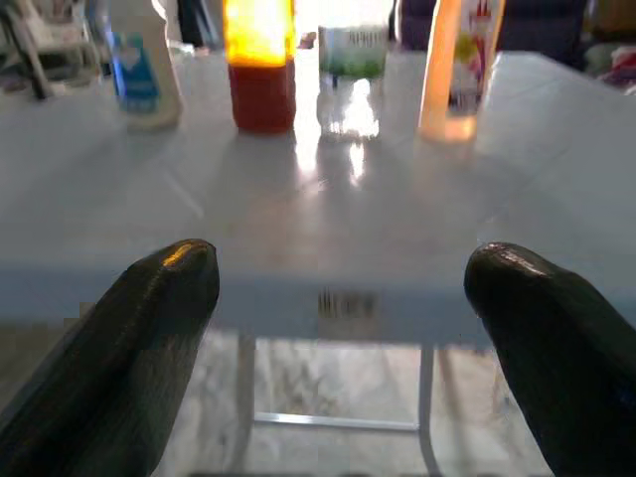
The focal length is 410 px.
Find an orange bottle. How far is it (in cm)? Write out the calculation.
Pixel: (256, 25)
Edge pixels: (229, 66), (294, 66)
Span in pixels = 294 - 229 = 65 px
True span ≈ 5.8 cm
Depth = focal length * true span / span in pixels = 410 * 5.8 / 65 = 36.6 cm
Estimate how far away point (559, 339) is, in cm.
6.9
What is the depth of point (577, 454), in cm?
6.6
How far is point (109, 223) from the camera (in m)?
0.25
